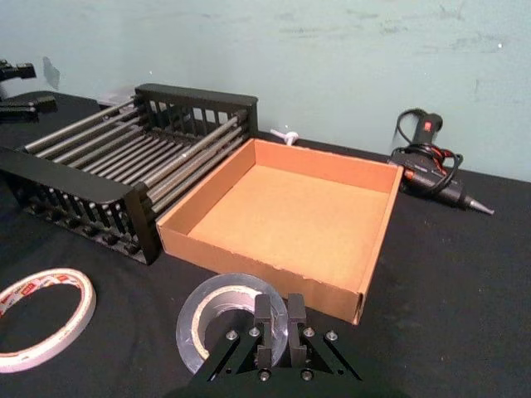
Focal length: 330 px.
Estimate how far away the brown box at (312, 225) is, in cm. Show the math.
Actual span: about 20.0 cm
Edges: (191, 190), (380, 246)
Span in the image = sqrt((380 - 191)^2 + (246 - 190)^2) = 197 px
Distance = focal length * actual span / span in the image = 330 * 20.0 / 197 = 33.5 cm
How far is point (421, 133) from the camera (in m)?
0.402
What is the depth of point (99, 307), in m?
0.286
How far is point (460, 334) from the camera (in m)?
0.250
